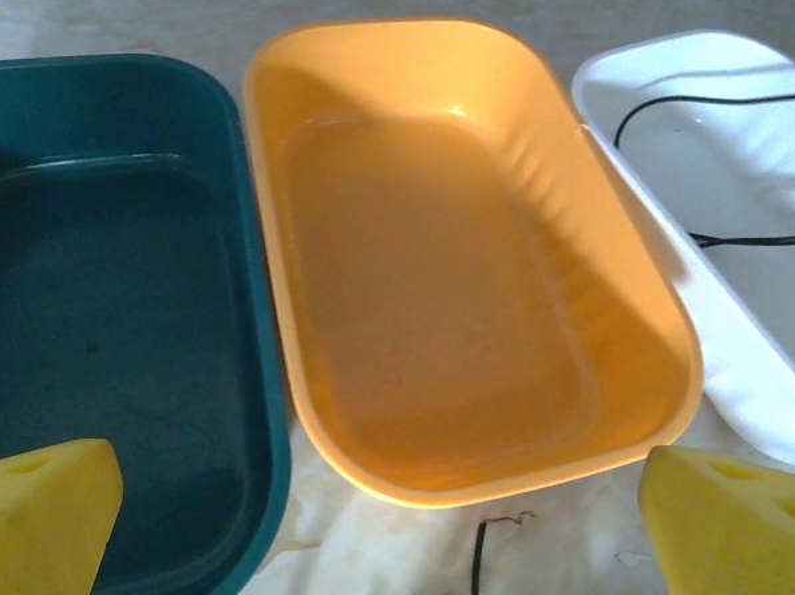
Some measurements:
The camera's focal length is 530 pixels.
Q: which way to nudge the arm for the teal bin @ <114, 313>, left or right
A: Left
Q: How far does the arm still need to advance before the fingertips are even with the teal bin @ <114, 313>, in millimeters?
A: 150 millimeters
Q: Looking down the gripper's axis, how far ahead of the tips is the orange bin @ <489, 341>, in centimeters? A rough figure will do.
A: 16 centimeters
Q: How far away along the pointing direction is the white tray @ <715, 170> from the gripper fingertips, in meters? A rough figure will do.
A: 0.28 meters
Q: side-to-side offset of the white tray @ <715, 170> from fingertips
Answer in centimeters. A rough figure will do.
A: 22 centimeters right
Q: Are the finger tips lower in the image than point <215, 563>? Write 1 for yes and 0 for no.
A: 0
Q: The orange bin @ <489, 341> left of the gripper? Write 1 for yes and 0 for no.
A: 0
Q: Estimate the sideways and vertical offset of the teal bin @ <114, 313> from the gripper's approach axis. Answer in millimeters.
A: 128 millimeters left, 54 millimeters down
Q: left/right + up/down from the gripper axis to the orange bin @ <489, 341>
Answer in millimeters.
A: 56 millimeters right, 75 millimeters down
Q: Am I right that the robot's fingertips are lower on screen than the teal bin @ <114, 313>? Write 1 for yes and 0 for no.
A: 1
